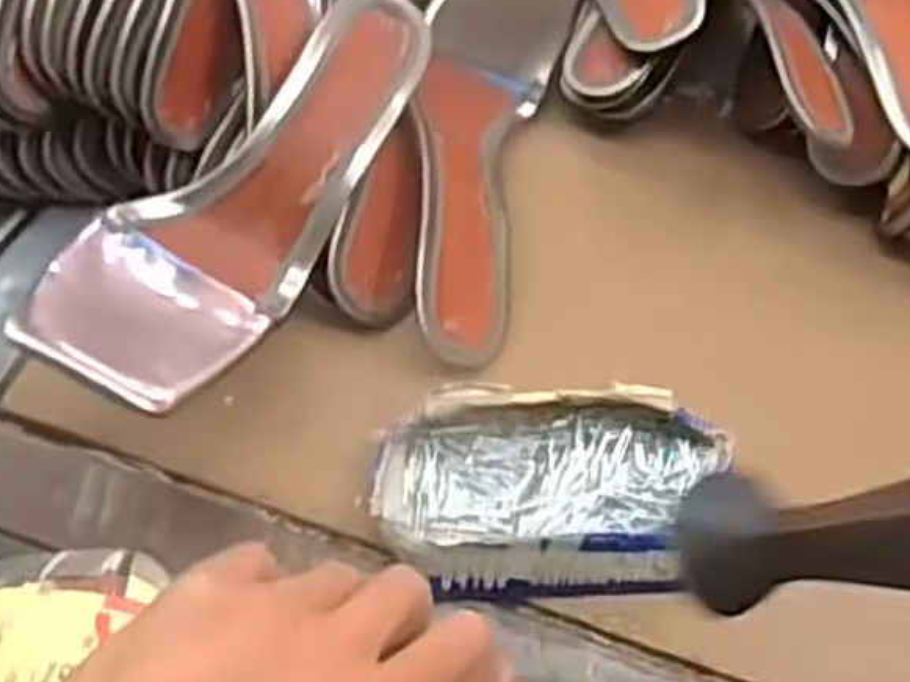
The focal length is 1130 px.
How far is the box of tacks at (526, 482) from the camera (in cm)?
44.2
